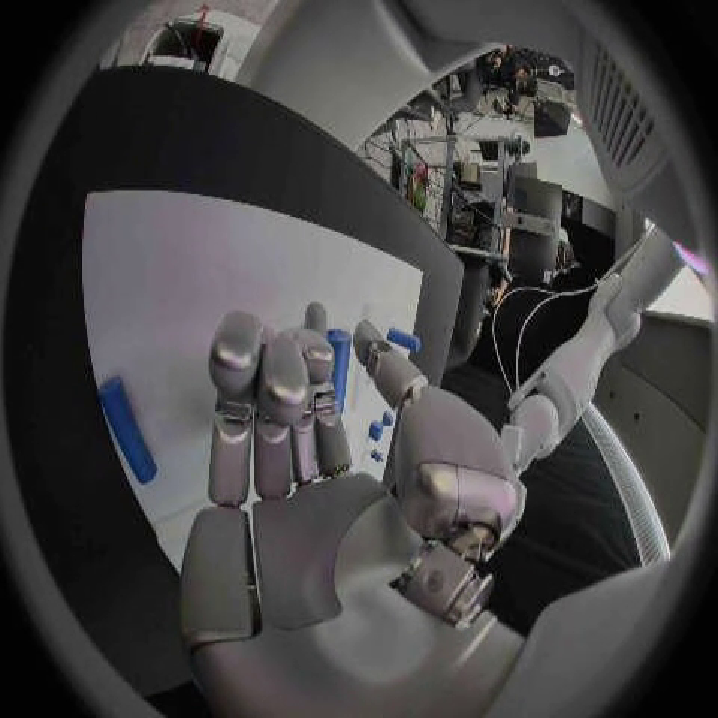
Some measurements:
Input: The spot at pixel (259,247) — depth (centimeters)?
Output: 12
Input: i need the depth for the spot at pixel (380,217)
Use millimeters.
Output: 202
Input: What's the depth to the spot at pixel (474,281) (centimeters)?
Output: 122
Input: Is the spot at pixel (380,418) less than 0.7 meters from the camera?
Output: Yes
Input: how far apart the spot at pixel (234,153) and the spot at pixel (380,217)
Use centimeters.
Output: 16
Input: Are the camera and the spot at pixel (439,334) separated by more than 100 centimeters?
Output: No
